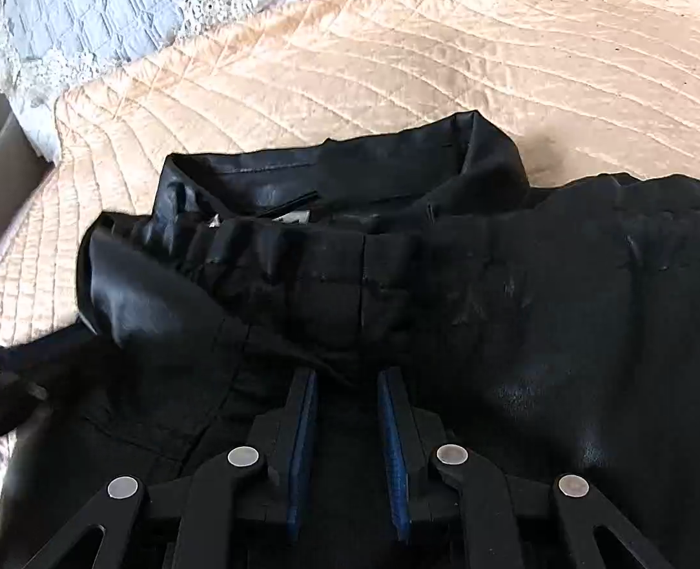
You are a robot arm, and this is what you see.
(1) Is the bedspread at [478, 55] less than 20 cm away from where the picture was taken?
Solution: no
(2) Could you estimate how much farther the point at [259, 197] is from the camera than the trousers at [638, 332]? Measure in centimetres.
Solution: 11.0 cm
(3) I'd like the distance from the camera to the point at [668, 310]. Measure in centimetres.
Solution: 8.6 cm
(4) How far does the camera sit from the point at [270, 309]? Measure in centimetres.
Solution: 12.6 cm
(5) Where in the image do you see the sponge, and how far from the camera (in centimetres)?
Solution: can't see any sponge
